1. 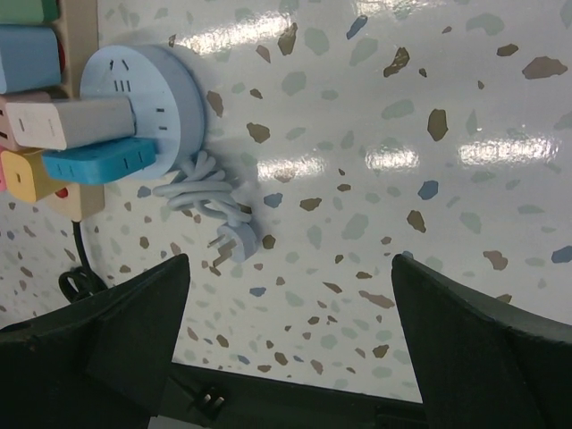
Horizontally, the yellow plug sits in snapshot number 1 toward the left.
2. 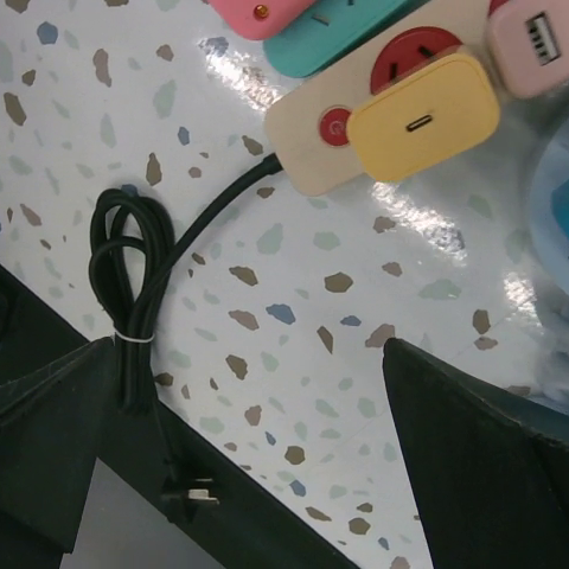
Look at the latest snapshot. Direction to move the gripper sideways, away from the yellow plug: left.
